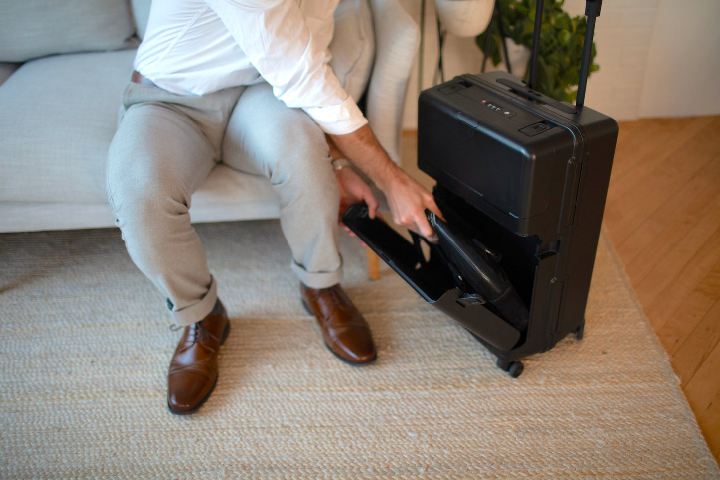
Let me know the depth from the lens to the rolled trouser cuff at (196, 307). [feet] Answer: 5.0 feet
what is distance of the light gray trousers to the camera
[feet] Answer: 4.8 feet
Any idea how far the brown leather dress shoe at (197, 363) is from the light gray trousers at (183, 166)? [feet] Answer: 1.4 feet
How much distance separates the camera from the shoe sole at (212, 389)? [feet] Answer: 5.0 feet
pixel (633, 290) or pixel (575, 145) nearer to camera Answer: Pixel (575, 145)
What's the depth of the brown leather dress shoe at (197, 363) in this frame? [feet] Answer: 5.0 feet
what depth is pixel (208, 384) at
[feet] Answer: 5.0 feet
